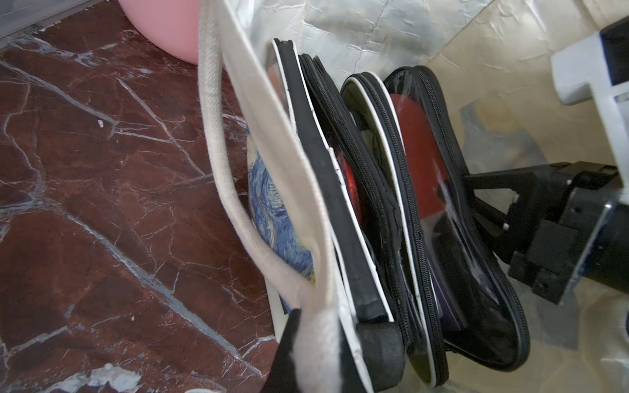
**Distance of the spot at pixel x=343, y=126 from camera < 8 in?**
Yes.

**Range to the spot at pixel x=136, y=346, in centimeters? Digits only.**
16.9

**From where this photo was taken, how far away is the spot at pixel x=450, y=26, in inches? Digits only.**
7.4

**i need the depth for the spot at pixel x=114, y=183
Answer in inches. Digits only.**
8.1

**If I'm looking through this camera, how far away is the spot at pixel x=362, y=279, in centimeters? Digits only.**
10.6

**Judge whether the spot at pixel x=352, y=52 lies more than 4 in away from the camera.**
Yes.

